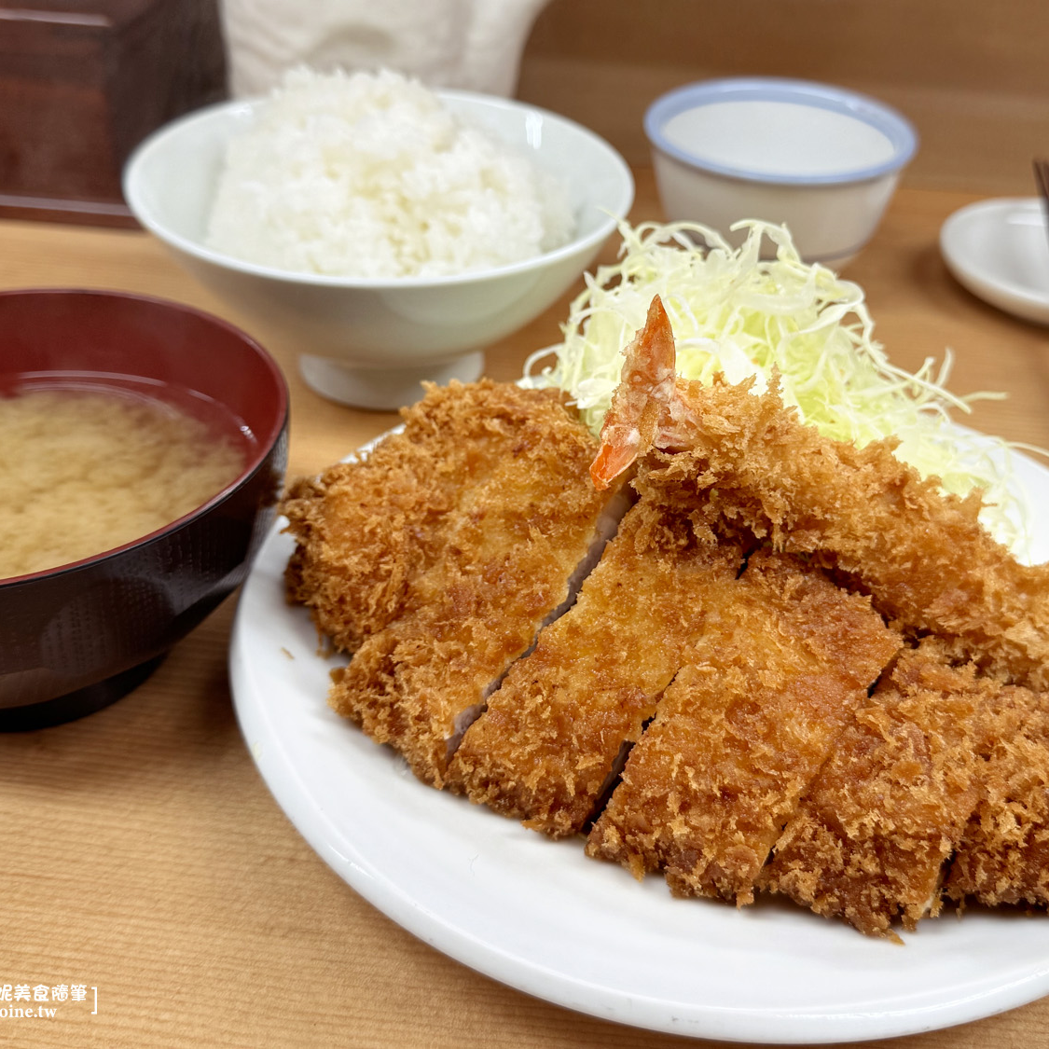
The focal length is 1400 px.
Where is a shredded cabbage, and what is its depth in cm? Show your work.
Pixel: (779, 338)
Opposite edges: (586, 274), (1010, 459)
Size in the image = sqrt((1010 - 586)^2 + (459 - 274)^2) = 463 px
Real size ≈ 12.3 cm
Distance = focal length * real size / size in the image = 1400 * 12.3 / 463 = 37.2 cm
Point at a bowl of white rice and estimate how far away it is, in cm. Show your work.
Pixel: (380, 221)
Opposite edges: (129, 204), (607, 234)
Size in the image = sqrt((607 - 129)^2 + (234 - 204)^2) = 479 px
Real size ≈ 14.4 cm
Distance = focal length * real size / size in the image = 1400 * 14.4 / 479 = 42.1 cm
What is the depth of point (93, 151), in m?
0.50
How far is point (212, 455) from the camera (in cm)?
33.6
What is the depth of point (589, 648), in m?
0.30
